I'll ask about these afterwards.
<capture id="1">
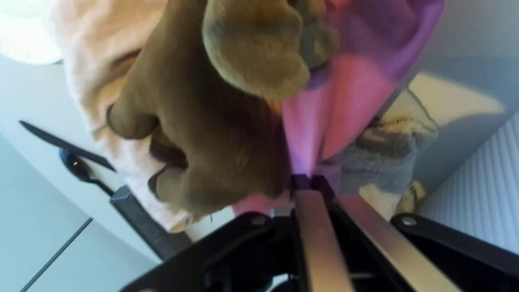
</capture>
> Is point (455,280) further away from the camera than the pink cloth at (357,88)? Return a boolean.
false
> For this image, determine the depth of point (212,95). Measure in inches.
5.7 inches
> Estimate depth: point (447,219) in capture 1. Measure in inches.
9.0 inches
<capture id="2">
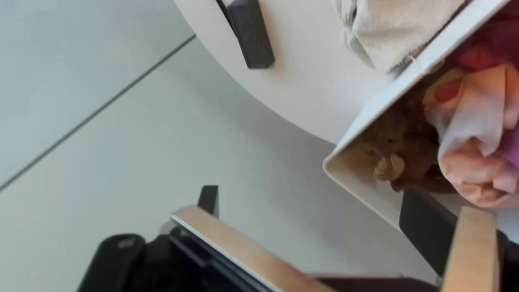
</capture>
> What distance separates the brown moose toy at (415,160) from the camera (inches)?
19.1 inches
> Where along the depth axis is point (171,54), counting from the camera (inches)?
40.8 inches
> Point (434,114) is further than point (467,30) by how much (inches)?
2.9 inches
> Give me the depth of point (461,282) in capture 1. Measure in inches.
4.2 inches
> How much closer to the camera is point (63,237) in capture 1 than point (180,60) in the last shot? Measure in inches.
9.7 inches
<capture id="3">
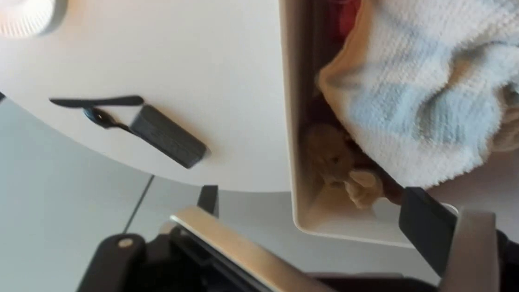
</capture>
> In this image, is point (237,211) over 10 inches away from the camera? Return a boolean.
true
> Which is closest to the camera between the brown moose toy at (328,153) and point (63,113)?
the brown moose toy at (328,153)
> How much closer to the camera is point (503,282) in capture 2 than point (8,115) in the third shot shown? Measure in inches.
52.1 inches
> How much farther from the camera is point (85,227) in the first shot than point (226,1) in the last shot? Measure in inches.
15.6 inches
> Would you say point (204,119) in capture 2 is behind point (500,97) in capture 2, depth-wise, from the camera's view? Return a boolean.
true
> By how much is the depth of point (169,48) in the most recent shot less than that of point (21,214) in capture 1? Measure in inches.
12.6 inches
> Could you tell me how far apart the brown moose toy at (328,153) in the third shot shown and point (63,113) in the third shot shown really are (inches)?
20.4 inches
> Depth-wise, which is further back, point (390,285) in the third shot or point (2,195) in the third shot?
point (2,195) in the third shot
